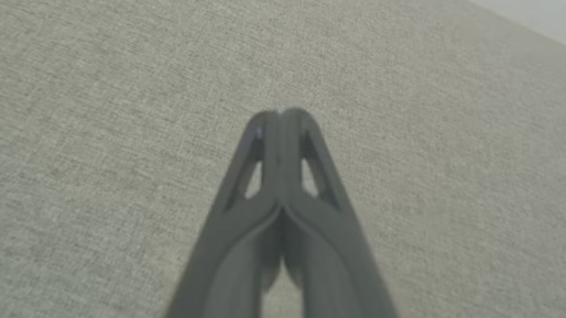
Please compute the straight-line distance between the point at (137, 185) and the point at (113, 305). (in cm)
Answer:
4.4 centimetres
how far away is the point at (121, 145) from the camera in this shot
(in cm)
Answer:
21.1 centimetres
Where along the depth axis is the point at (437, 311), counting from the camera, in cm?
Answer:
21.7 centimetres
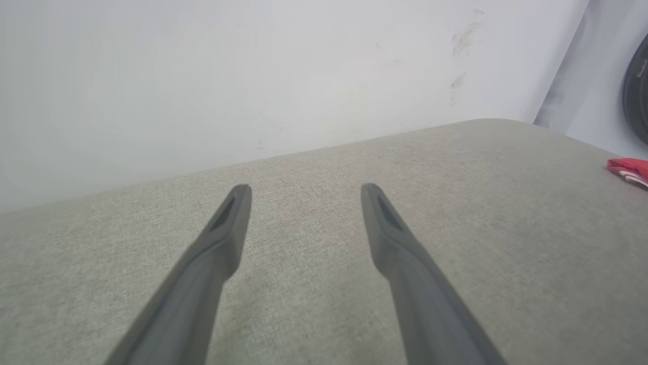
Please compute the straight-line distance between the point at (444, 139) and the point at (409, 83). (in cm)
Answer:
24.2 centimetres
how far away is the point at (456, 202) from the camera in this shot
(in cm)
Answer:
23.6 centimetres
Where along the depth axis is the point at (279, 64), counting from the camera, in cm?
Answer:
41.1 centimetres
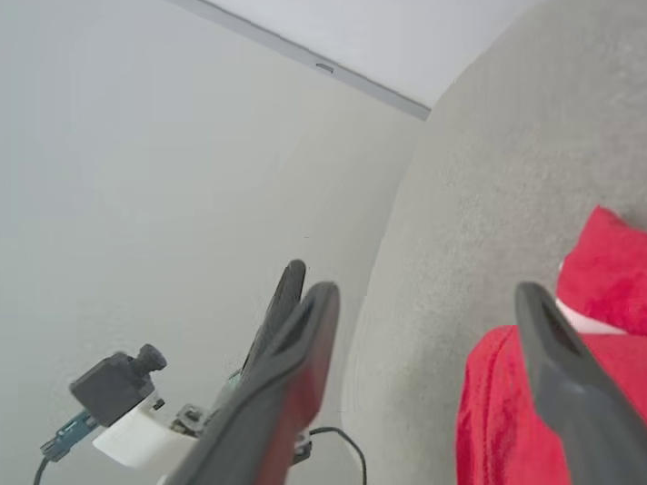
Please compute the straight-line distance between the point at (548, 145) and the point at (452, 50). (in cm)
Answer:
58.4 centimetres
how far away is the point at (571, 198) from the camera in this shot
(in cm)
Answer:
22.6 centimetres
Where along the depth axis is the point at (161, 329), counting from the camera, in cm?
Answer:
89.7 centimetres
